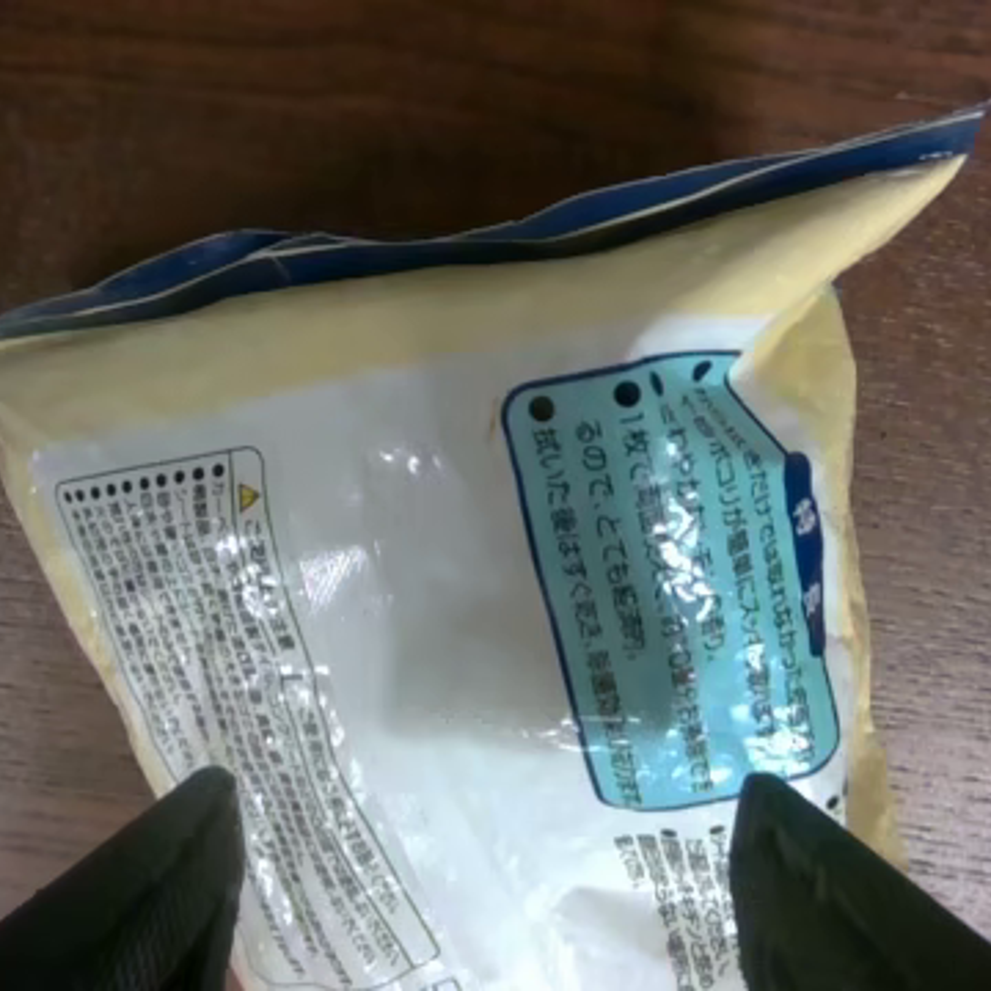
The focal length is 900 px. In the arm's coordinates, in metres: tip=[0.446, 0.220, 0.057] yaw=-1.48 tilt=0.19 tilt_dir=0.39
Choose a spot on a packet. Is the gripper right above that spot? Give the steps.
Packet: at (425, 480)
Spot straight below the gripper: (491, 718)
Gap right in the picture ≈ -0.008 m
Gap up in the picture ≈ 0.032 m
Picture right, in the arm's axes = (cos(yaw), sin(yaw)) = (cos(-1.48), sin(-1.48)) = (0.091, -0.996)
Picture up, in the arm's axes = (-sin(yaw), cos(yaw)) = (0.996, 0.091)
Move = gap right × picture right + gap up × picture up = -0.008 × (0.091, -0.996) + 0.032 × (0.996, 0.091) = (0.031, 0.011) m
Target = tip + move = (0.446, 0.220) + (0.031, 0.011) = (0.477, 0.231) m
Distance to move = √(0.031² + 0.011²) = 0.033 m
Lined up (within 0.02 m)? 0.033 ≥ 0.02, so no
